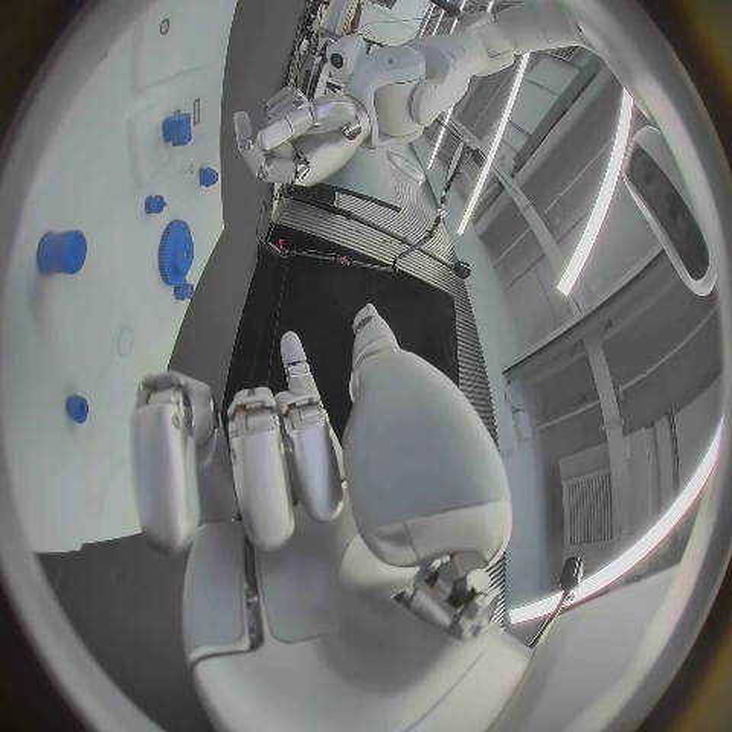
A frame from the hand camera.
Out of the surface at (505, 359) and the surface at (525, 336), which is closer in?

surface at (505, 359)

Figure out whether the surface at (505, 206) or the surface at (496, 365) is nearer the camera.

surface at (496, 365)

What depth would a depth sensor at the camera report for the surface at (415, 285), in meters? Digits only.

1.26

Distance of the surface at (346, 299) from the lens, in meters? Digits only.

1.03

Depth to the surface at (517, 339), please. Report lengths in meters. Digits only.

2.15

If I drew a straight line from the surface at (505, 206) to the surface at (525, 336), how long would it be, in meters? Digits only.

1.79

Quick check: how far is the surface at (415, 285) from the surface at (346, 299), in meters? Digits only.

0.51

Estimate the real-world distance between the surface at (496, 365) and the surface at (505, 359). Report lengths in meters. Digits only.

0.26

